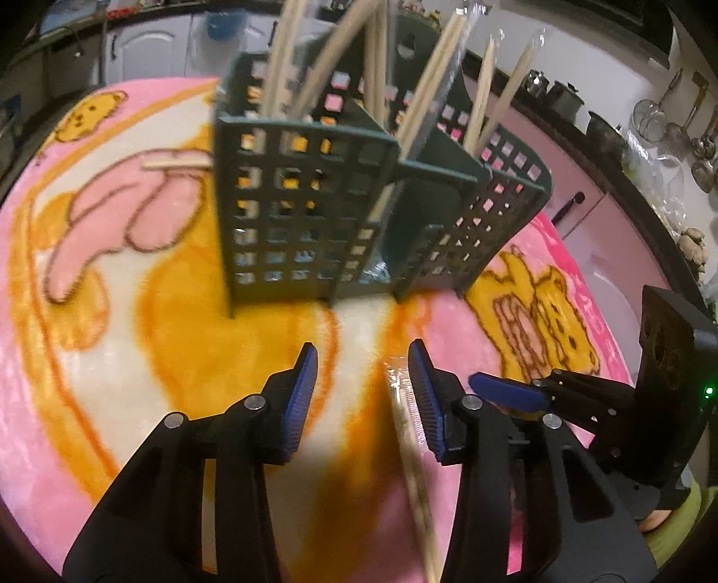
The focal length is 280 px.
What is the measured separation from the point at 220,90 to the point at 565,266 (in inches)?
17.23

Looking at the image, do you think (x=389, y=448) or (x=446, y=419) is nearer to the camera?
(x=446, y=419)

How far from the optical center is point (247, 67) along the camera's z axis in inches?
3.76

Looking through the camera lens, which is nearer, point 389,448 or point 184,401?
point 184,401

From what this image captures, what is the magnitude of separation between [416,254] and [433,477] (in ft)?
0.428

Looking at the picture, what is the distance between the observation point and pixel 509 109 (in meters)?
0.464

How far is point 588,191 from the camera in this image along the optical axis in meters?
0.352

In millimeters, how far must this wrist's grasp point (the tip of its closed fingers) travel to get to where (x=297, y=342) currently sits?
38

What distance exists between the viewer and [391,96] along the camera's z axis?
0.134 m

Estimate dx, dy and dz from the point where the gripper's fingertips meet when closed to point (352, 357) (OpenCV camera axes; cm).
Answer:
(-0.4, 0.6, 2.3)

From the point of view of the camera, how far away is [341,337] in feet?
0.517

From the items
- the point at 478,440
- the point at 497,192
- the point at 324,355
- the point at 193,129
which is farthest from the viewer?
the point at 193,129

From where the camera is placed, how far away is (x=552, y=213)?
43.0 cm

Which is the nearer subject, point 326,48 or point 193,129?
point 326,48

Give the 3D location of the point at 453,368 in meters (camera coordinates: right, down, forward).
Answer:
(0.063, 0.055, 0.171)

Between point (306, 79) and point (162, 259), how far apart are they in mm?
136

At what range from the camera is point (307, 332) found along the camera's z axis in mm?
153

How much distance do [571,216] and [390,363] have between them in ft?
1.583

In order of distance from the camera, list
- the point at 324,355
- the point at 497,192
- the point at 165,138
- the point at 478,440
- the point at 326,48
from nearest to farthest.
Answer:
1. the point at 478,440
2. the point at 326,48
3. the point at 497,192
4. the point at 324,355
5. the point at 165,138

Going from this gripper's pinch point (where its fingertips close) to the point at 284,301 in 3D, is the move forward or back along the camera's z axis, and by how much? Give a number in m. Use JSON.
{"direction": "forward", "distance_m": 0.027}

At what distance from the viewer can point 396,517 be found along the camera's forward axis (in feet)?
0.348

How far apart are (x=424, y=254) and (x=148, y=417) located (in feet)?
0.574

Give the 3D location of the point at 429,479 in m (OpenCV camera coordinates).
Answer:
(0.040, 0.108, 0.123)

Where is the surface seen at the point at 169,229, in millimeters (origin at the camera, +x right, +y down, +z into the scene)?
(-131, -38, 156)

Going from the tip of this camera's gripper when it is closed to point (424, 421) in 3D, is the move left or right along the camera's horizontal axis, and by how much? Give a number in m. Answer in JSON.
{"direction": "right", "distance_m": 0.024}

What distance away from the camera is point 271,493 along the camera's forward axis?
0.320 feet

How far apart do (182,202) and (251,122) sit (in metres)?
0.147
